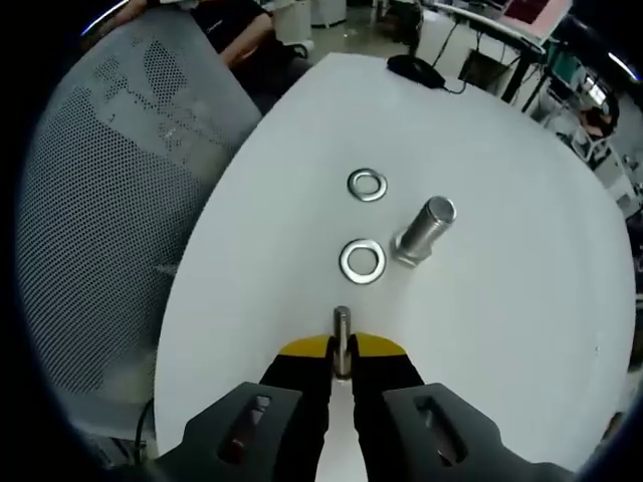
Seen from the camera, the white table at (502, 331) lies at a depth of 13.7 centimeters.
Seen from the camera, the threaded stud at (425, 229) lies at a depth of 11.7 centimeters.
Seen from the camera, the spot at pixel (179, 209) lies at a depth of 18.9 centimeters.
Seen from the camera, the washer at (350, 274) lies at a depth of 16.1 centimeters.
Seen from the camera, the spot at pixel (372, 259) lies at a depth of 16.6 centimeters.
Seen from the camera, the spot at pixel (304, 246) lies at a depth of 17.2 centimeters.
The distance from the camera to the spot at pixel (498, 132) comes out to 23.4 centimeters.
